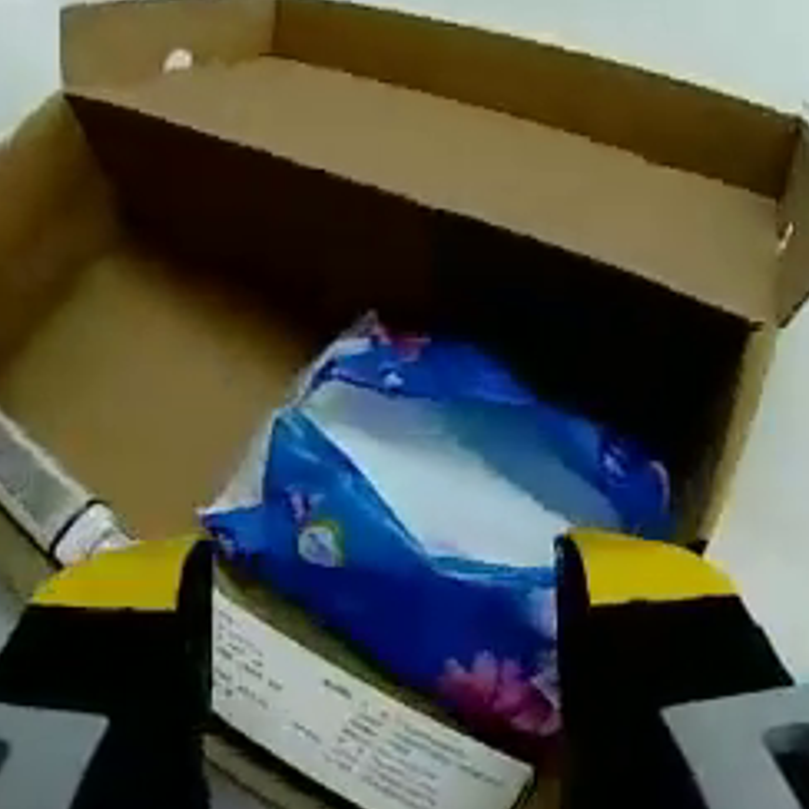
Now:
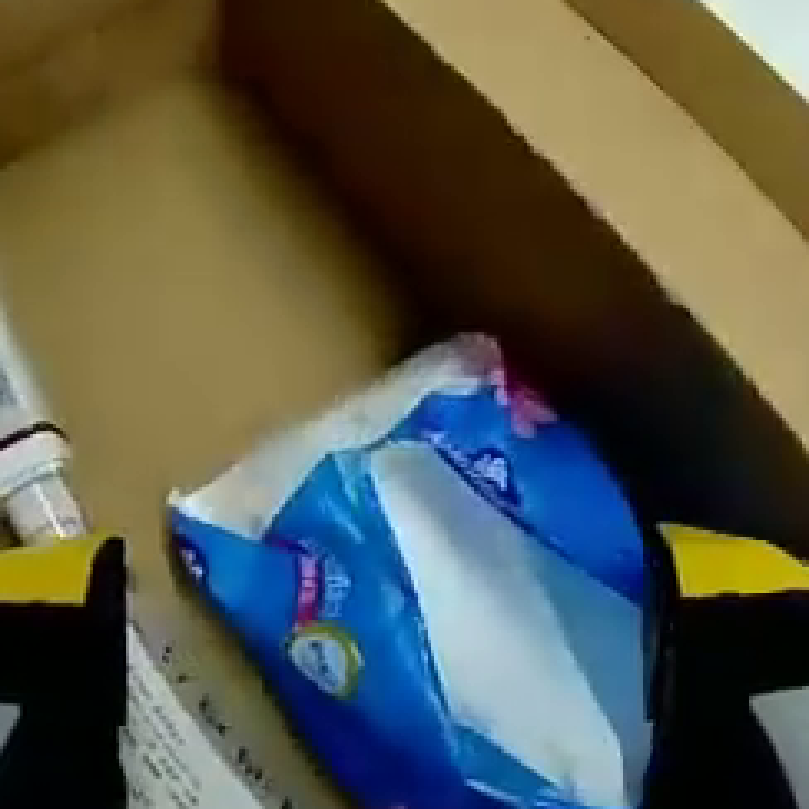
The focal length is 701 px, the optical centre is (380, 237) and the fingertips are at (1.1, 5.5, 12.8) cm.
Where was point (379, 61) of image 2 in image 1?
[239, 175]
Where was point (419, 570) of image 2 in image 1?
[362, 461]
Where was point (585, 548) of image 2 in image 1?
[476, 397]
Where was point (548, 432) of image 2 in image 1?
[429, 351]
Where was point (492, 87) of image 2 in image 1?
[329, 162]
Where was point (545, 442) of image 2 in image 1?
[427, 358]
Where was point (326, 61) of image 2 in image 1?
[192, 189]
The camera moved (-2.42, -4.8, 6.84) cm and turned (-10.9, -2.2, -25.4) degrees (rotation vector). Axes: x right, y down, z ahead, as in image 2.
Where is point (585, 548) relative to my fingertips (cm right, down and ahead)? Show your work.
In image 1: (476, 397)
Lens distortion: too large to triangulate
Depth by eye: about 13.5 cm
Right of the camera: about 4.4 cm
Down from the camera: about 6.7 cm
From the fingertips = (right, down, depth) - fingertips = (4.4, 6.7, 13.5) - (1.1, 5.5, 12.8) = (3.3, 1.2, 0.7) cm
Between the fingers? maybe
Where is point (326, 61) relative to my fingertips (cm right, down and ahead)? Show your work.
In image 1: (192, 189)
Lens distortion: small
Corrected for the turn = (192, 189) rotated by (10.9, 2.2, 25.4) degrees = (282, -17)
Shift in y = -17 - 61 = -78 px
Pixels from centre = -17 - 237 = -254 px
Depth = (focal length * move down - pixels from centre * move ahead) / shift = (701 * (-4.8) - (-254) * 6.84) / (-78) = (-3364.8 - (-1737.36)) / (-78) = -1627.44 / (-78) = 20.9 cm
Right of the camera = (x - centre x) * depth / focal length = (326 - 380) * 20.9 / 701 = -1.6 cm
Down from the camera = (y - centre y) * depth / focal length = (61 - 237) * 20.9 / 701 = -5.2 cm
From the fingertips = (right, down, depth) - fingertips = (-1.6, -5.2, 20.9) - (1.1, 5.5, 12.8) = (-2.7, -10.7, 8.1) cm
Between the fingers? no
